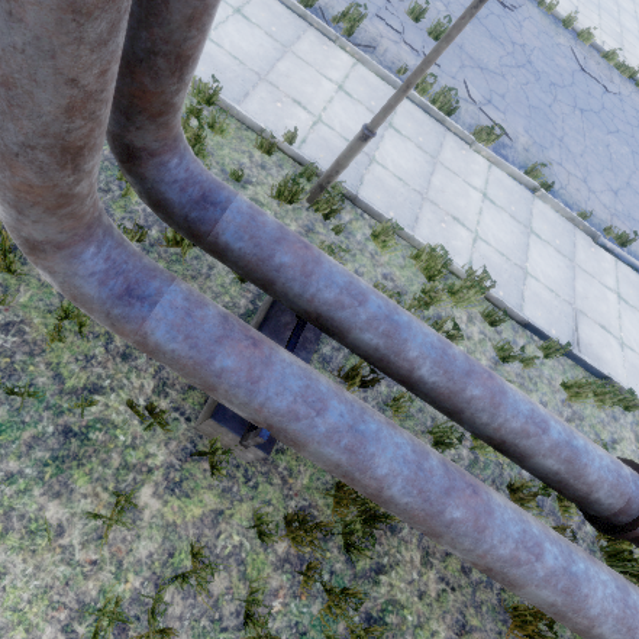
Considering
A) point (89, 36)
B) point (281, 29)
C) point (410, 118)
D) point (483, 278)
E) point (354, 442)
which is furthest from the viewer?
point (410, 118)

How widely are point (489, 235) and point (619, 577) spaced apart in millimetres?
4690

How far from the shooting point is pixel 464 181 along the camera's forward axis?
7.82m

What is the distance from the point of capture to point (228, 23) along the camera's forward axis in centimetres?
641

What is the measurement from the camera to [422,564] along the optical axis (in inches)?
190

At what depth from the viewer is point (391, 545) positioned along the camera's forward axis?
474 centimetres

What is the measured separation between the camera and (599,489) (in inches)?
182

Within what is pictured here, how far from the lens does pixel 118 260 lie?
2917 mm

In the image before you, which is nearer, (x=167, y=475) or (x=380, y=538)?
(x=167, y=475)

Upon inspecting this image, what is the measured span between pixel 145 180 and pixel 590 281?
7801 mm

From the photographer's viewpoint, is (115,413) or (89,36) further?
(115,413)

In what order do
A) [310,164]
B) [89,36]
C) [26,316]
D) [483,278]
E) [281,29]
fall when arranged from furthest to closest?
[281,29], [483,278], [310,164], [26,316], [89,36]

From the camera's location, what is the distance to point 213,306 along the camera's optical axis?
3259 mm

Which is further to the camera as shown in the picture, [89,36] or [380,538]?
[380,538]

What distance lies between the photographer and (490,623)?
197 inches

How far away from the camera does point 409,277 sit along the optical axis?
20.6ft

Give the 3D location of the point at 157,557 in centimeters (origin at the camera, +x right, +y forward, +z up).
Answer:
(-127, 366, -180)

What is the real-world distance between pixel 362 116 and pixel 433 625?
644cm

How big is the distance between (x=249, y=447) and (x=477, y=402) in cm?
200

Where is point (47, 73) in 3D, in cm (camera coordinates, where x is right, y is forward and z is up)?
(-104, 156, 94)

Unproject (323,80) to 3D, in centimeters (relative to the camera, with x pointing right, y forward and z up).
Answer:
(5, 703, 381)

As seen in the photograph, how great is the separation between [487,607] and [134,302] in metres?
4.49

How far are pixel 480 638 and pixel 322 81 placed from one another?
23.4 feet
